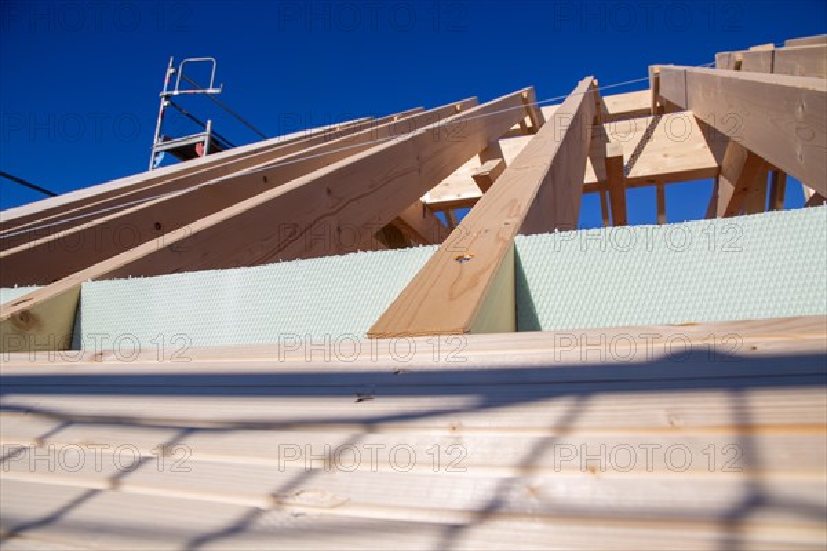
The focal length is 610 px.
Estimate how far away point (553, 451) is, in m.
0.969
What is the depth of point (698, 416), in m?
0.961
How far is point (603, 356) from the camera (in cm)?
105.2
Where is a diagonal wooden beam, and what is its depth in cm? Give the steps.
Position in the image: (492, 232)
Edges: (421, 334), (594, 88)
Apparent span = √((594 − 421)² + (334 − 88)²) = 301 px
Physical span ≈ 75.0 cm
Distance from the camera = focal length × physical span / apparent span = 610 × 75.0 / 301 = 152.0 cm
